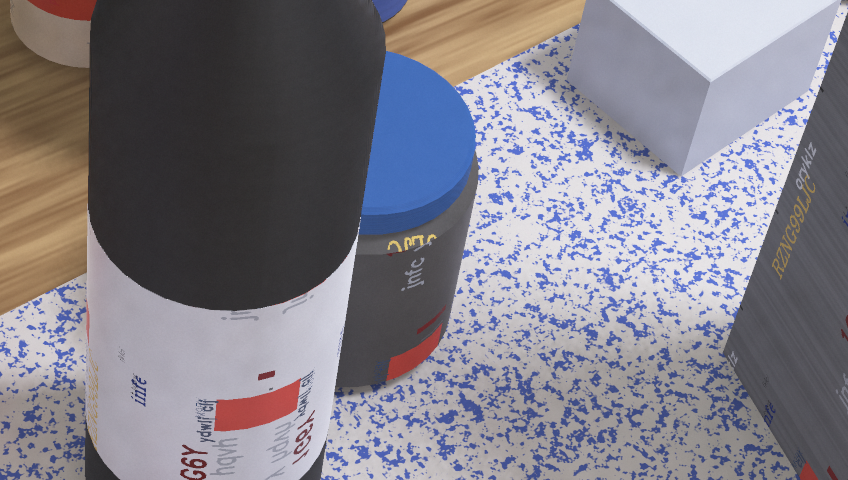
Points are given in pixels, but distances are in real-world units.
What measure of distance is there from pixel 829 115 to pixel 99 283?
26.1 centimetres

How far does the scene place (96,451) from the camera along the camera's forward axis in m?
0.816

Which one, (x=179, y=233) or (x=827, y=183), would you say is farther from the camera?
(x=827, y=183)

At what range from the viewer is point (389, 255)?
828mm

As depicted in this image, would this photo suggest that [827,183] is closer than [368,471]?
Yes

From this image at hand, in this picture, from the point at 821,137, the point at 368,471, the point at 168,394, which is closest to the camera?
the point at 168,394

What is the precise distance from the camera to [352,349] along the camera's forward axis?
86.9 centimetres

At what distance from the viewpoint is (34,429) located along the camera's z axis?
865 millimetres

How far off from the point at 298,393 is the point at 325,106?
140 millimetres

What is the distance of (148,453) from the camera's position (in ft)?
2.575

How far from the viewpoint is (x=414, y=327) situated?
873 mm

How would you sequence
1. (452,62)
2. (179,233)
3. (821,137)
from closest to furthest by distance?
1. (179,233)
2. (821,137)
3. (452,62)

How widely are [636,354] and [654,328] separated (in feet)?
0.053

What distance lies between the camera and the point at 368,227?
2.688ft

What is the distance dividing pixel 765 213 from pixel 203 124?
0.386 meters

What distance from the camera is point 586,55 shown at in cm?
99.4

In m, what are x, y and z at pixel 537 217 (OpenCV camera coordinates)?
(0.047, -0.009, 0.962)

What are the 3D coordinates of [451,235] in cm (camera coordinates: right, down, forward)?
(1.0, -0.2, 84.3)

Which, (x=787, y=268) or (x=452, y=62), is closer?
(x=787, y=268)

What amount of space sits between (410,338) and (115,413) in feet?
0.458

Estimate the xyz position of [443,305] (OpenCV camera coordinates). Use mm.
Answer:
(7, 25, 883)

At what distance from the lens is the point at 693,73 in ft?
3.103

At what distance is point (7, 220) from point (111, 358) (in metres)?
0.184
